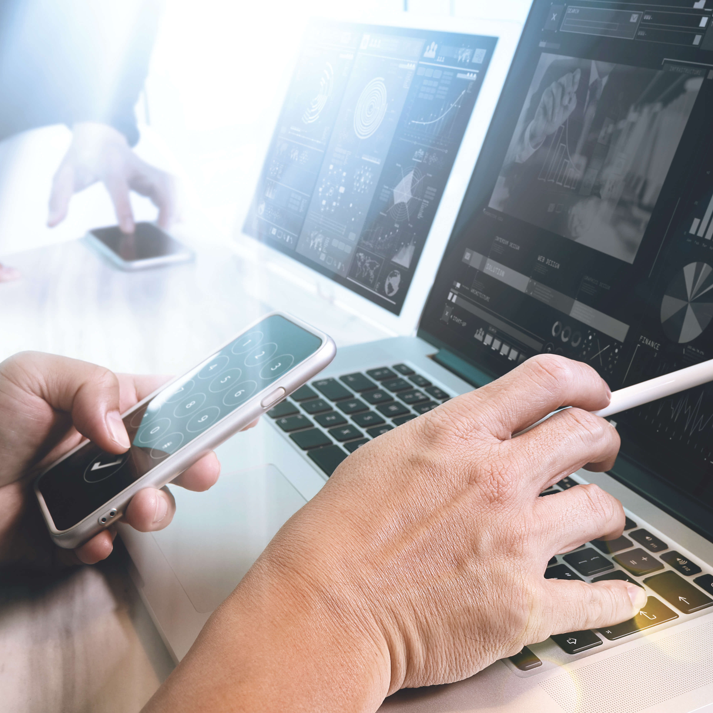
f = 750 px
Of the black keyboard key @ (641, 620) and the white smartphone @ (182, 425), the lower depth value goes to the black keyboard key.
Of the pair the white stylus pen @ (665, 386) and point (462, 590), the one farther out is the white stylus pen @ (665, 386).
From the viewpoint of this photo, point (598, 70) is 37.6 centimetres away.
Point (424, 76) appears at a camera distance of 49.6 centimetres.
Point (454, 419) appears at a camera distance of 26.5 centimetres.
